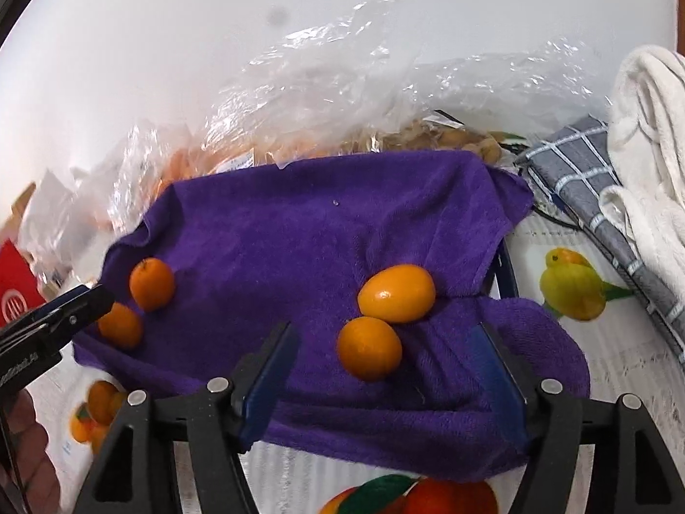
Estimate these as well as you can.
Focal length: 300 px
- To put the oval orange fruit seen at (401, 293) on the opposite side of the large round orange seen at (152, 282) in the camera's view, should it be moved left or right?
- Left.
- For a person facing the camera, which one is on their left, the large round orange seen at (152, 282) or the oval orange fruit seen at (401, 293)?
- The oval orange fruit.
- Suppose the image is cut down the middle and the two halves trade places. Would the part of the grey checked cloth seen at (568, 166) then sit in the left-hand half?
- Yes.
